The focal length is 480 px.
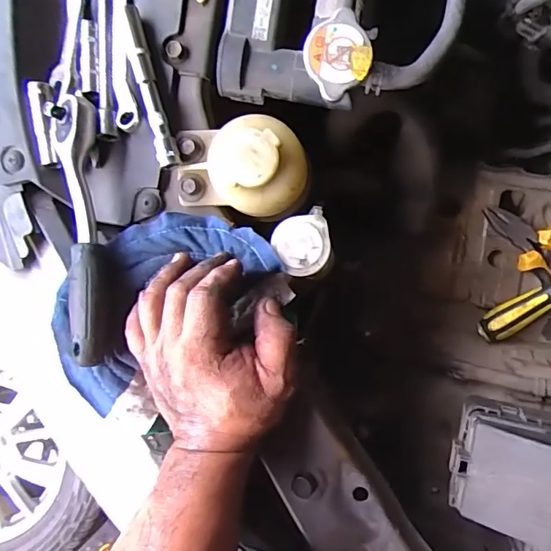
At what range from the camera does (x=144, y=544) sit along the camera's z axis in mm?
279

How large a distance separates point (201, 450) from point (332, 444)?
9.8 centimetres

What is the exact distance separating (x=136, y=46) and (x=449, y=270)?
1.254 ft

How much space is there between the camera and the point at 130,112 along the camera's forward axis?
38.8cm

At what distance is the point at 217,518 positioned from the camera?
290 mm

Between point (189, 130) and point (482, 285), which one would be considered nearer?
point (189, 130)

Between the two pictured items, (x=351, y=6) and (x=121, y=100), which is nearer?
(x=351, y=6)

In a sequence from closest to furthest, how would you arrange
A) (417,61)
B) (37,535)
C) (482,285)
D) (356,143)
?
(417,61)
(356,143)
(482,285)
(37,535)

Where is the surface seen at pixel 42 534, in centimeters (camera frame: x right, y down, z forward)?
(-60.3, 67.6, 129.4)

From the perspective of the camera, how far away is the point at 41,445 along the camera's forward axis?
149.3 centimetres

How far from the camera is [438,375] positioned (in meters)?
0.534

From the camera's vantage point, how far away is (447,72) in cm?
49.8

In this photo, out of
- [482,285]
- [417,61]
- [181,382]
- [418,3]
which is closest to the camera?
[181,382]

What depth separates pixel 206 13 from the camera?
1.244 feet

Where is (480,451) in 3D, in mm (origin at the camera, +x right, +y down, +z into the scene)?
(154, 132, 347)

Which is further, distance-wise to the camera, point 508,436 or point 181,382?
point 508,436

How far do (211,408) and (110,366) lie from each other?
0.097 meters

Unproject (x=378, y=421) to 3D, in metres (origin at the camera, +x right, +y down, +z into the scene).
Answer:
(0.107, 0.151, 0.487)

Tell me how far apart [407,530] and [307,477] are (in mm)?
92

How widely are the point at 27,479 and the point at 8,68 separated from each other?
1.347m

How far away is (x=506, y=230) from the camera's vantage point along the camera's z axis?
1.687 ft

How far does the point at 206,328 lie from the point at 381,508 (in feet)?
0.633

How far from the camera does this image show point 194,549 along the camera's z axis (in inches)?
10.89
